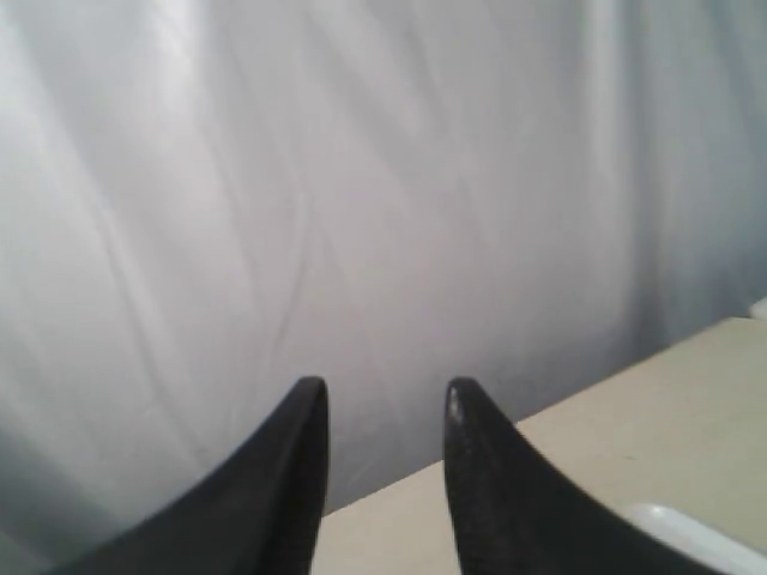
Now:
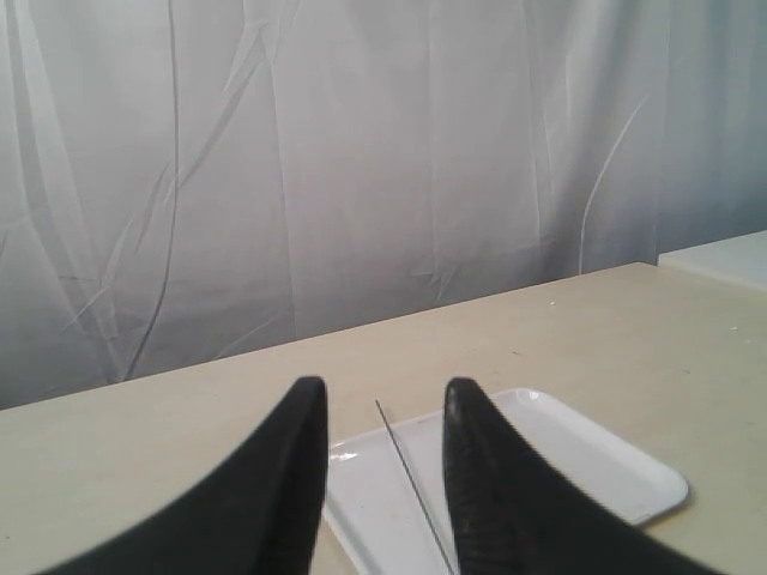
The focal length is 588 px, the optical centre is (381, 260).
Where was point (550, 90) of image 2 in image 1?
[595, 174]
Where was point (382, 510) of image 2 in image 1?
out of view
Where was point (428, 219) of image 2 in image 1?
[506, 322]
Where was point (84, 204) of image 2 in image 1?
[199, 386]
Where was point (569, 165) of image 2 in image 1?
[634, 237]
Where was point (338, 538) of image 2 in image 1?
out of view
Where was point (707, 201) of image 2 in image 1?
out of view
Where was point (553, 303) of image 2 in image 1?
[652, 385]
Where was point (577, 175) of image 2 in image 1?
[644, 244]
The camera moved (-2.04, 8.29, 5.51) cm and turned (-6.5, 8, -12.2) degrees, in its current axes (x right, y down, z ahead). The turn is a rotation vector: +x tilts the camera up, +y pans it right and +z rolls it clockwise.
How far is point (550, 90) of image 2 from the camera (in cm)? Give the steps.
In image 1: (595, 174)
Lens distortion: small
With the camera's turn undone = (595, 174) rotated by (6.5, -8, 12.2) degrees = (529, 148)
Parallax in y = 148 − 90 = 58 px
Pixels from centre = 148 − 260 = -112 px
Depth = (focal length × move down − pixels from centre × move ahead) ÷ parallax = (588 × 8.29 − (-112) × 5.51) ÷ 58 = (4874.52 − (-617.12)) ÷ 58 = 5491.64 ÷ 58 = 94.7 cm
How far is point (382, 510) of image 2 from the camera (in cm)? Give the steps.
In image 1: out of view, so can't triangulate
Estimated depth ≈ 44.3 cm
